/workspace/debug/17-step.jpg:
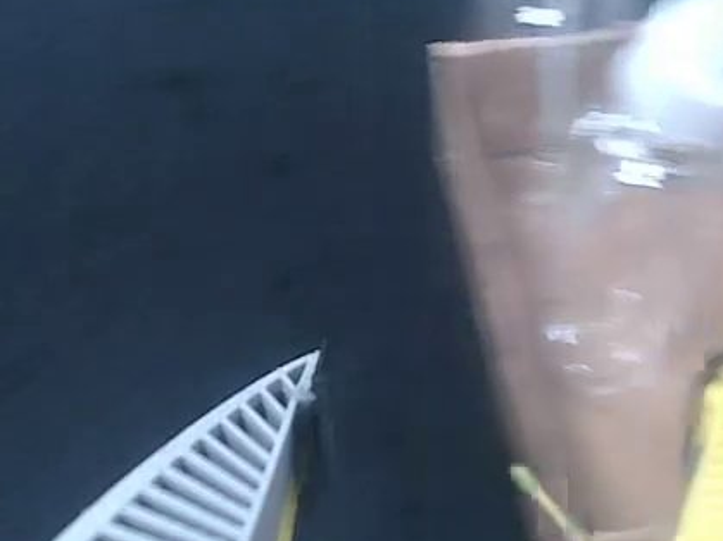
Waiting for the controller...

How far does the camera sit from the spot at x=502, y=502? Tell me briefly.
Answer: 22.5 centimeters, roughly.
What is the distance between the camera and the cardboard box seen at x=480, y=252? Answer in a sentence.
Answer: It's roughly 22.4 centimeters from the lens.
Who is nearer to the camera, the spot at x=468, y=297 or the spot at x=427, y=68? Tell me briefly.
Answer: Looks like the spot at x=468, y=297.
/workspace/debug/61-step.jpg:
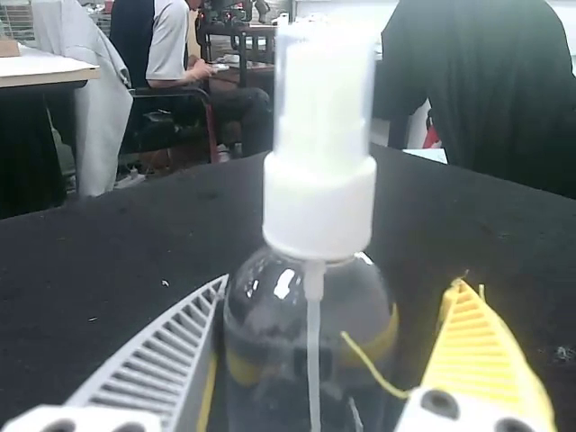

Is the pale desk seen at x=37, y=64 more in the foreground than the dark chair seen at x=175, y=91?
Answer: Yes.
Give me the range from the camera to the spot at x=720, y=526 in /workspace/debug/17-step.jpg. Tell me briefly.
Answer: 8.8 centimeters or so.
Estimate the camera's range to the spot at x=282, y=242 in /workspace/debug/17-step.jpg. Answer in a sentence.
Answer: The spot at x=282, y=242 in /workspace/debug/17-step.jpg sits about 27.8 centimeters away.
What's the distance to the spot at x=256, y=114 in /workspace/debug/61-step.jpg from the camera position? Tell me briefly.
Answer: 187.2 centimeters or so.
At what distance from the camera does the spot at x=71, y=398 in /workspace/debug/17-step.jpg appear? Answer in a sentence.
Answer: I'd say 25.2 centimeters.
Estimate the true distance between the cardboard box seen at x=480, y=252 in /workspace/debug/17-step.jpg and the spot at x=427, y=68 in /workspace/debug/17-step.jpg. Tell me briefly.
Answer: Just about 12.6 centimeters.
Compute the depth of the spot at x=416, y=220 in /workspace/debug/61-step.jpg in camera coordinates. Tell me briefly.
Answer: Somewhere near 31.9 centimeters.
